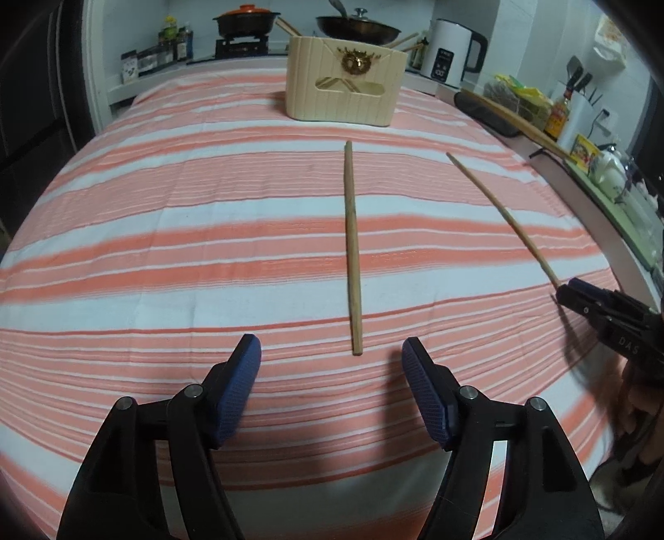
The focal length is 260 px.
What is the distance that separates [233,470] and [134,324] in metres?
0.090

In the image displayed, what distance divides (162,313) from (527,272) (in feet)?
0.864

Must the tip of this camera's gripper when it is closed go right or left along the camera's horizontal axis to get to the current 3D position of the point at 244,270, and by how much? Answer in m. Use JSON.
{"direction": "left", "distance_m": 0.048}

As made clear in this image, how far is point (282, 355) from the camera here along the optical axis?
11.2 cm

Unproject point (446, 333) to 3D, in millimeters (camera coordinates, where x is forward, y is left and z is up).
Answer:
(128, -64, -33)

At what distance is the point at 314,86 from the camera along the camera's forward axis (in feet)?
0.824

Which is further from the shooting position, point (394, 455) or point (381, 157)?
point (381, 157)

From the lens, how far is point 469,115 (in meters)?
0.465

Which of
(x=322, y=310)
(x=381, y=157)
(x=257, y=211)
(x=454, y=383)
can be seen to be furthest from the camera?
(x=381, y=157)

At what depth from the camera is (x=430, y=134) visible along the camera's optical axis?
324mm

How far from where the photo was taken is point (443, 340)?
0.411ft

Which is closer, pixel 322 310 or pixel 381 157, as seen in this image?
pixel 322 310

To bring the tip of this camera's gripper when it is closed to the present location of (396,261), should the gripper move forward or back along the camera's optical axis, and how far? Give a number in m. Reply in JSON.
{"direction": "forward", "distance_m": 0.026}

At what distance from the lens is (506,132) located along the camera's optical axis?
14.54 inches

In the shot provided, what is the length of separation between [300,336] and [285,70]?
0.642m

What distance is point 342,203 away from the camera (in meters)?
0.185

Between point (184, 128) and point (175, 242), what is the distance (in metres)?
0.218

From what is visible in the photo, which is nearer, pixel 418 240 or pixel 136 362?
pixel 136 362

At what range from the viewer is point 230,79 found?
43.4 centimetres

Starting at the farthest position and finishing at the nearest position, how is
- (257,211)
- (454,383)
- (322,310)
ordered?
(257,211)
(322,310)
(454,383)

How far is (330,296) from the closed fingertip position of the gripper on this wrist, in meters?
0.024

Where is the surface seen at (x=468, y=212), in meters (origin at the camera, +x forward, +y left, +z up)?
(0.205, -0.128, 0.056)

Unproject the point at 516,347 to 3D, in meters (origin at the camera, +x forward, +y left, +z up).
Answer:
(0.128, -0.120, -0.047)

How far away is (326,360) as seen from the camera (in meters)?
0.113

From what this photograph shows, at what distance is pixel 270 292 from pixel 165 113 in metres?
0.408

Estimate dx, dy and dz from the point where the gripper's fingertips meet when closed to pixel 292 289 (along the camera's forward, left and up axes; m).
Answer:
(0.004, 0.020, 0.027)

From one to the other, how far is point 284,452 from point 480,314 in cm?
13.4
